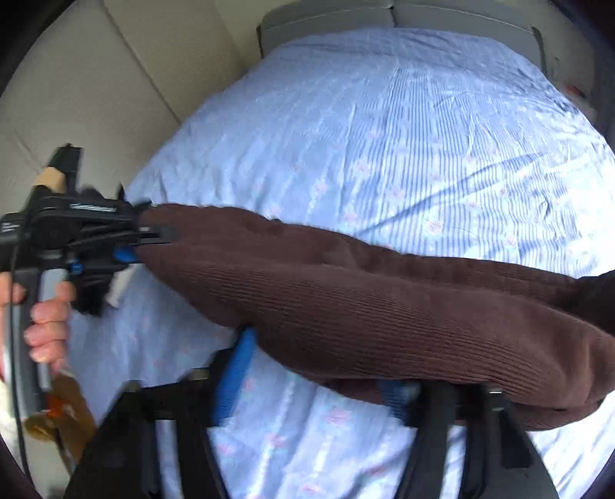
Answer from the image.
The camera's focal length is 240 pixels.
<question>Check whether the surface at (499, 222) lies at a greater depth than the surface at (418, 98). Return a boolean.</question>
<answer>False</answer>
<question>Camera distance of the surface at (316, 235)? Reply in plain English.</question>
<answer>From the lens, the surface at (316, 235) is about 23 centimetres away.</answer>
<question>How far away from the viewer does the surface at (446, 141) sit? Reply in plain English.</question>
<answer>The distance between the lens and the surface at (446, 141) is 28 centimetres.</answer>
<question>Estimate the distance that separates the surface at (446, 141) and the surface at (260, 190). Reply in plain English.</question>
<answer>The surface at (446, 141) and the surface at (260, 190) are 30 centimetres apart.</answer>
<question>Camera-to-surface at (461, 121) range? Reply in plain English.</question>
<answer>In this image, the depth of the surface at (461, 121) is roughly 30 centimetres.</answer>
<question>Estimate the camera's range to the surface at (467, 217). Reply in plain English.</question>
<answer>The surface at (467, 217) has a depth from the camera of 22 centimetres.</answer>
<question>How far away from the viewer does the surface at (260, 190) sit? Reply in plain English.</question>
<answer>The z-distance from the camera to the surface at (260, 190) is 34 centimetres.</answer>
